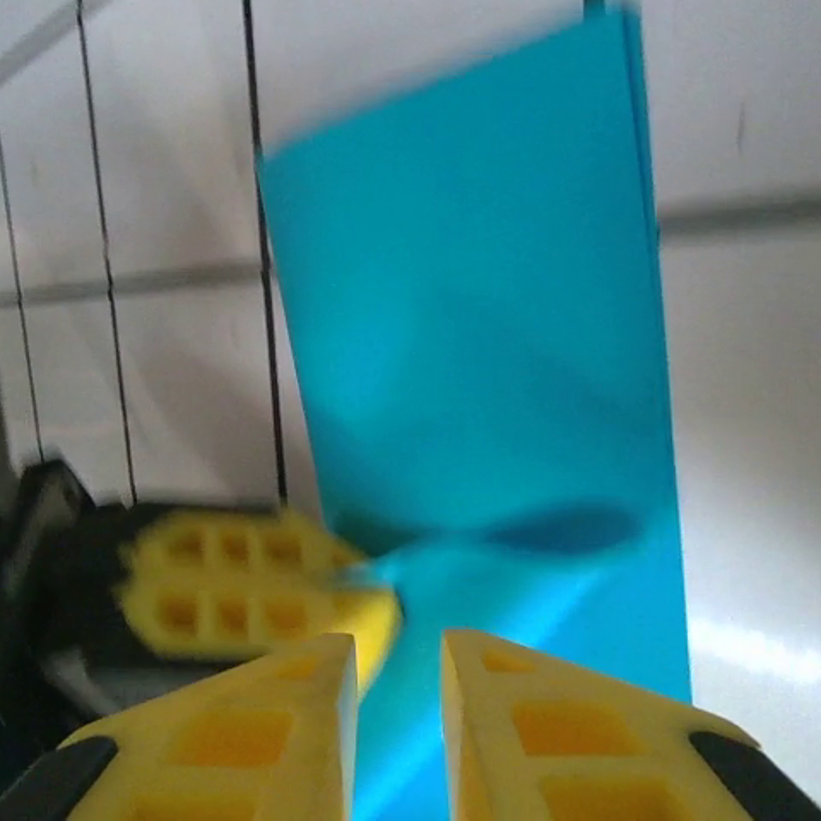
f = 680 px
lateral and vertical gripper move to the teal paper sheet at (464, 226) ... Right by 1.5 cm; up by 4.5 cm.
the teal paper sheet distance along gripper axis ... 7.9 cm.
